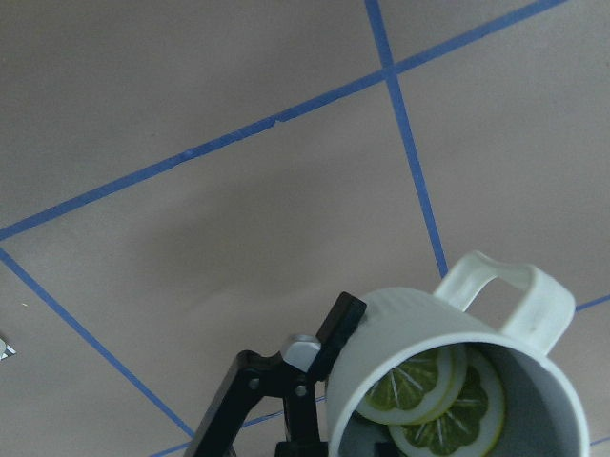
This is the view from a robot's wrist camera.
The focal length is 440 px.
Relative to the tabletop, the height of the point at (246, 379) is 23.8 centimetres.
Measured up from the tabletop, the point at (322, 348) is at 23.0 centimetres.
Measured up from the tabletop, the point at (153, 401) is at 0.0 centimetres.
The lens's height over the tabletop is 36.9 centimetres.
